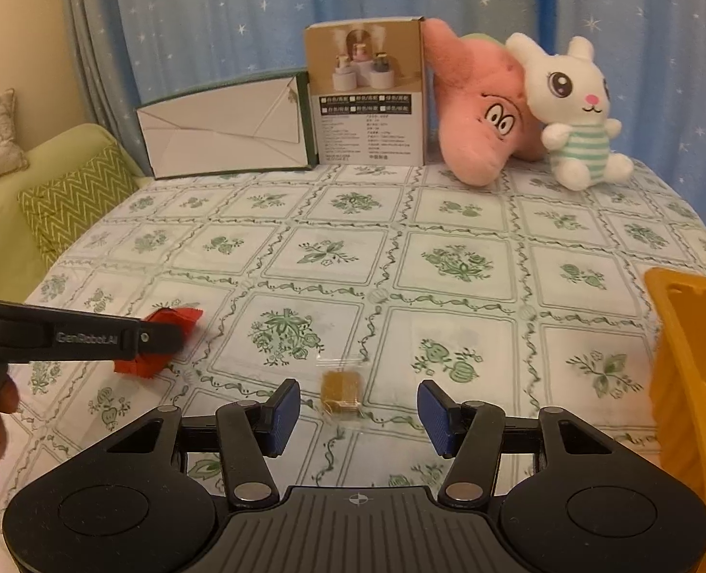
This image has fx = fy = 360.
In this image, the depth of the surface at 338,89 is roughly 376 mm.
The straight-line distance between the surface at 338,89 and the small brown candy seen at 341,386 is 342 mm.
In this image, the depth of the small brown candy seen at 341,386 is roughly 181 mm.
